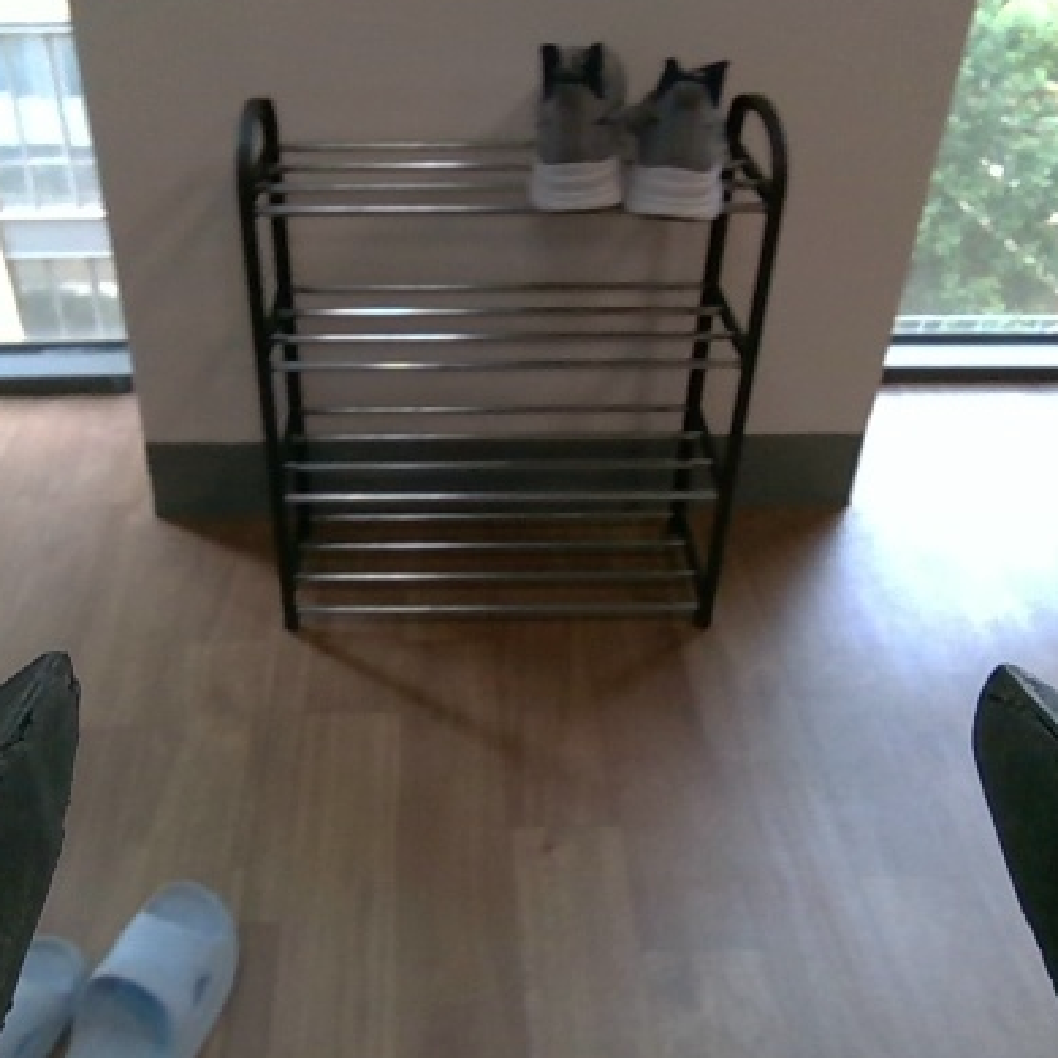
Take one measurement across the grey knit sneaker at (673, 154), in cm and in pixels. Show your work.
Physical size ≈ 14.3 cm
Edges: (670, 214), (678, 65)
Size in the image = √((678 - 670)² + (214 - 65)²) = 149 px
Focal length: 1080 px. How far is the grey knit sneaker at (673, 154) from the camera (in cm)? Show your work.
Distance = focal length · physical size / size in the image = 1080 · 14.3 / 149 = 103.7 cm
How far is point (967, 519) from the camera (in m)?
1.336
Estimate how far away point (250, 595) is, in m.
1.227
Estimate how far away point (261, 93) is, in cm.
111.2
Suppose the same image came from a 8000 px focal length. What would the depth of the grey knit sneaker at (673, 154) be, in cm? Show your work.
Distance = focal length · physical size / size in the image = 8000 · 14.3 / 149 = 767.8 cm
